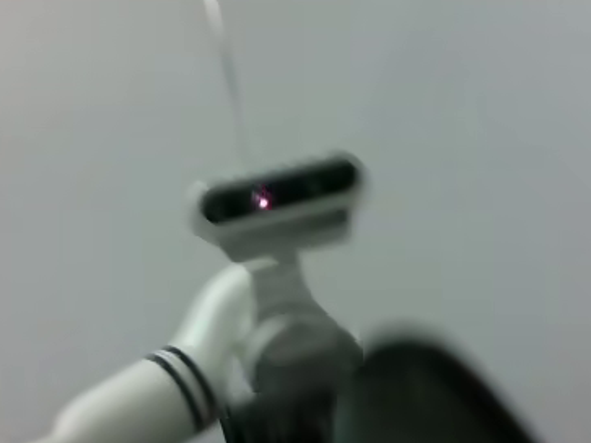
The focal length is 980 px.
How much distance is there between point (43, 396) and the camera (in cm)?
76.0

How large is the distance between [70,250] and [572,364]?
430 mm

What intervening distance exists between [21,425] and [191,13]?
372 mm

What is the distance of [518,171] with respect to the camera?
2.873ft

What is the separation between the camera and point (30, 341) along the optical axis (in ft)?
2.534

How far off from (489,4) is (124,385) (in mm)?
563

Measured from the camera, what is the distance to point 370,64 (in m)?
0.882

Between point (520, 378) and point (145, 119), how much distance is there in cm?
38.2

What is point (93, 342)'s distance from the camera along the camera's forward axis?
30.58 inches

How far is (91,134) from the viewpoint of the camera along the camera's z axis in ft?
2.715

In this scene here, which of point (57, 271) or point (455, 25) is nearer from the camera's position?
point (57, 271)

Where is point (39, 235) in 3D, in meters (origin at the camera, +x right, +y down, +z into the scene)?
(-0.202, 0.012, 0.798)

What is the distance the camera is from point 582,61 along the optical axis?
921 millimetres

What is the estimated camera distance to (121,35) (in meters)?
0.857

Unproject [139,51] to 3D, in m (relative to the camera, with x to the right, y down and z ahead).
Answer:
(-0.131, -0.142, 0.854)

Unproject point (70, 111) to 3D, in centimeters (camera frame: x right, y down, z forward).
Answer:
(-18.3, -8.9, 83.1)

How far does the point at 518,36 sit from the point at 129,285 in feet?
1.386

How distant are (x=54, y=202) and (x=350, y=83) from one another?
10.69 inches

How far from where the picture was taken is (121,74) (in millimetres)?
846
